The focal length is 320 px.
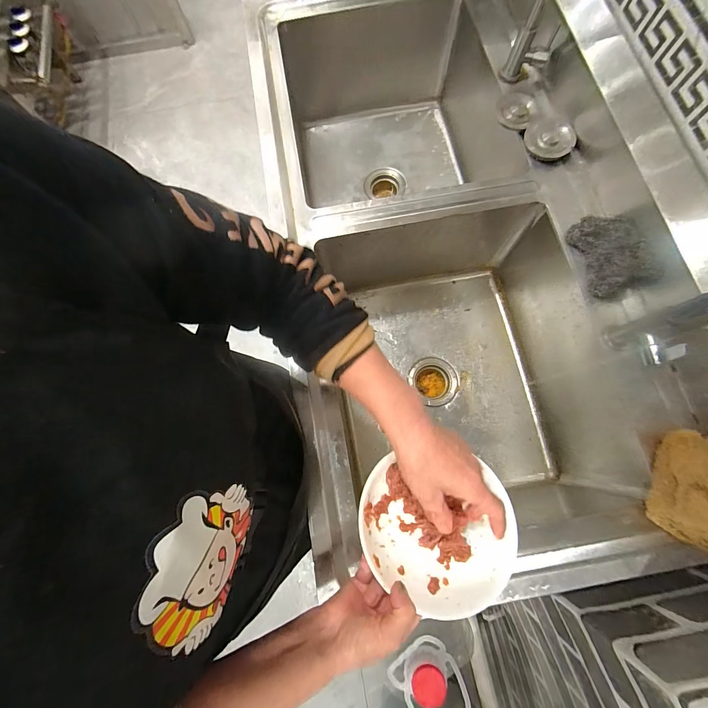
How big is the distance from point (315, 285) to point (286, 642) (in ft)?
1.108

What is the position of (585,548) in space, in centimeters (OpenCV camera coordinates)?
(30.6, 25.7, 42.6)

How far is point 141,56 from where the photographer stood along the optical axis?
1.810 meters

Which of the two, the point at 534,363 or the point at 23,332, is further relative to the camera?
the point at 534,363

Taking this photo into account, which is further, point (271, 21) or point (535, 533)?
point (271, 21)

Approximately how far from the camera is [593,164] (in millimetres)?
584

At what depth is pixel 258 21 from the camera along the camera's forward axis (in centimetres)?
69.3

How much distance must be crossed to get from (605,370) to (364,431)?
1.455ft

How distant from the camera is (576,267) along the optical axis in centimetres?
53.1

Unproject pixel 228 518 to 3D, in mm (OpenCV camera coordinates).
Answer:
(-78, 102, 200)

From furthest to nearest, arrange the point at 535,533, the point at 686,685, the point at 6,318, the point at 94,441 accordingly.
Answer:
the point at 535,533 > the point at 686,685 > the point at 94,441 > the point at 6,318

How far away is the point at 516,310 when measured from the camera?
713mm

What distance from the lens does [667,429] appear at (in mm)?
462

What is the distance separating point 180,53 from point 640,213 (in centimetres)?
231.6

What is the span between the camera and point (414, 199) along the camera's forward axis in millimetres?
564

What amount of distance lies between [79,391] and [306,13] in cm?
93.6

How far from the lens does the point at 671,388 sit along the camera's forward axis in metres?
0.470

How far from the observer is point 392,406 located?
0.305 m

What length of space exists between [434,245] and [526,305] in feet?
0.765

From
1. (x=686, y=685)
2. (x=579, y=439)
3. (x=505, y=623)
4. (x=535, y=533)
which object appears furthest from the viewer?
(x=505, y=623)

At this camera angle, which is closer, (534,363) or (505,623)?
(534,363)

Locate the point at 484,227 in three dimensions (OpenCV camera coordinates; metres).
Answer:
(0.245, -0.237, 0.603)

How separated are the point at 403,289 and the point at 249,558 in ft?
2.083
